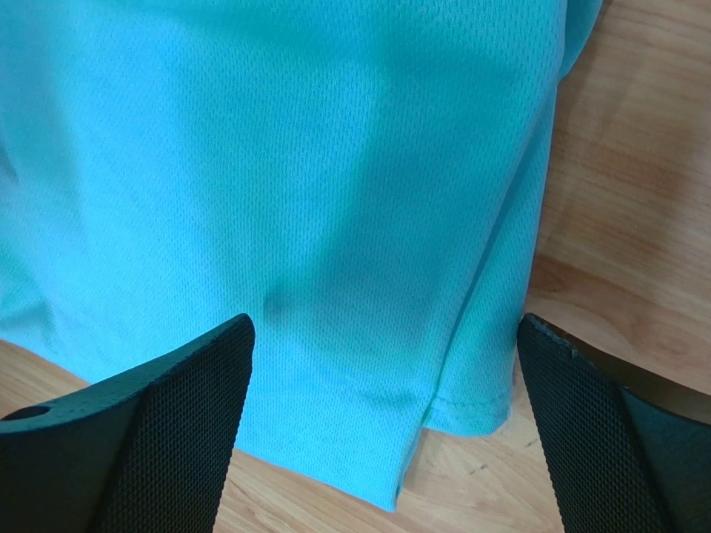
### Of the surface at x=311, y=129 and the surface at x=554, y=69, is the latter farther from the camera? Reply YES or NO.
NO.

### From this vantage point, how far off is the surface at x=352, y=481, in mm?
195

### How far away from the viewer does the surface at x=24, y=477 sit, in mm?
60

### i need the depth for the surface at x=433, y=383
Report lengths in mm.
160

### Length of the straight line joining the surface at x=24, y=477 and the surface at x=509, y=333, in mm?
122

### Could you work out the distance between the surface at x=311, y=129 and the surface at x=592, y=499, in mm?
114

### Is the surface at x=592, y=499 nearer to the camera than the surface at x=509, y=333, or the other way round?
surface at x=592, y=499

